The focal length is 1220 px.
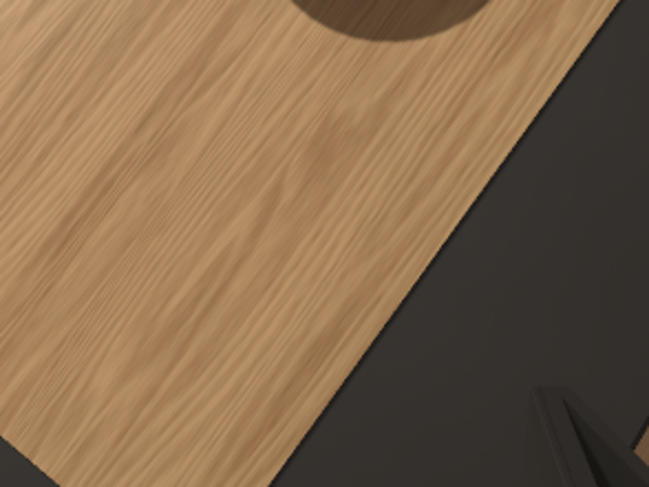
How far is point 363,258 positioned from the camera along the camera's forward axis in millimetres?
403

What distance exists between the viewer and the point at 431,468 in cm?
39.1

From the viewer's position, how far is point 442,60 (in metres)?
0.411

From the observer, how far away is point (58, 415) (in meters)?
0.405

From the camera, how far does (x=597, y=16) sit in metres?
0.408
